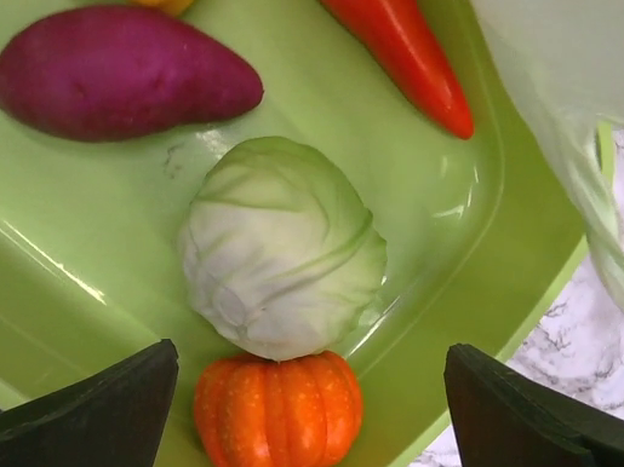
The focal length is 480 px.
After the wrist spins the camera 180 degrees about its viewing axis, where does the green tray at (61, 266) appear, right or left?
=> Right
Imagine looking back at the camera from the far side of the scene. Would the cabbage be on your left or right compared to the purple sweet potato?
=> Left
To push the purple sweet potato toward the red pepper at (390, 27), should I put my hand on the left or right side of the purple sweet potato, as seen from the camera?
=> Left
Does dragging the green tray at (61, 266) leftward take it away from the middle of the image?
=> Yes
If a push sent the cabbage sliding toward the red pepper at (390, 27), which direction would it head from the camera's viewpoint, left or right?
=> Right
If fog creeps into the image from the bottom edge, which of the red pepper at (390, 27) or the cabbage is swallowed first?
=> The cabbage
